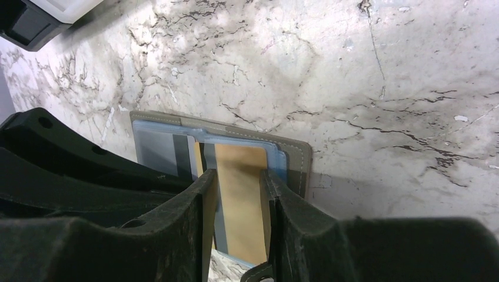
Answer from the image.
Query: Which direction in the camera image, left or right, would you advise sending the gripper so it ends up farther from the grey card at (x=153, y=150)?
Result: right
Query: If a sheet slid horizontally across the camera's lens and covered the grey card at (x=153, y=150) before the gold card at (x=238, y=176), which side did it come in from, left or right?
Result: left
